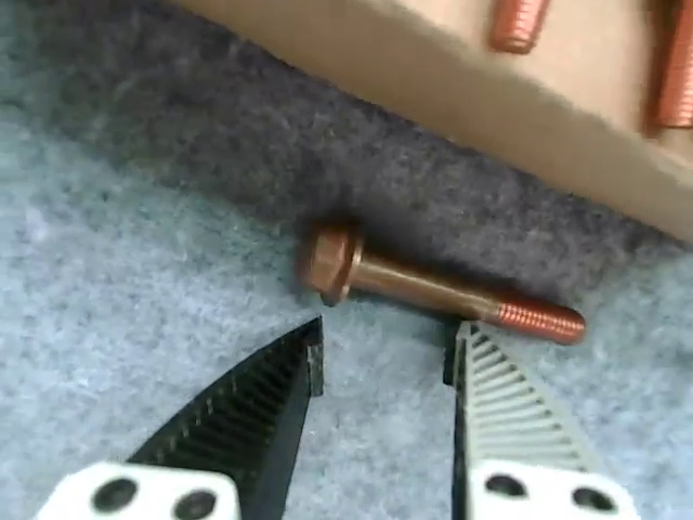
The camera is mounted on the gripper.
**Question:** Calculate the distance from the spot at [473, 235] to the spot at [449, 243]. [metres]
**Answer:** 0.006 metres.

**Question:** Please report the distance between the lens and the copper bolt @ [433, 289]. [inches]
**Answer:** 4.5 inches.

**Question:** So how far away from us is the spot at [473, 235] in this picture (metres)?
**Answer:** 0.115 metres.

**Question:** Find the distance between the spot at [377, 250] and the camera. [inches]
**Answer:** 4.4 inches.

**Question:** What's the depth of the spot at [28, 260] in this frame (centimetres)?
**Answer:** 10.3 centimetres.

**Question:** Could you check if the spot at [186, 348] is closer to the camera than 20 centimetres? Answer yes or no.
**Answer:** Yes.

